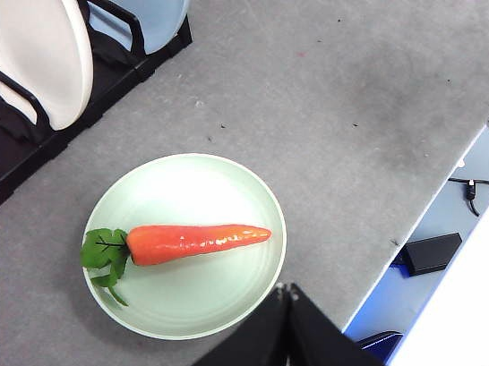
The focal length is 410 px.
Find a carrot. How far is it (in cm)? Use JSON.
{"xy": [153, 243], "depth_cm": 38.9}
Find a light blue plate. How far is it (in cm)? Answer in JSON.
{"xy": [161, 18], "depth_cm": 49.7}
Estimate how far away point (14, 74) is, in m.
0.460
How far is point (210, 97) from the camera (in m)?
0.521
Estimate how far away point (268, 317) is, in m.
0.105
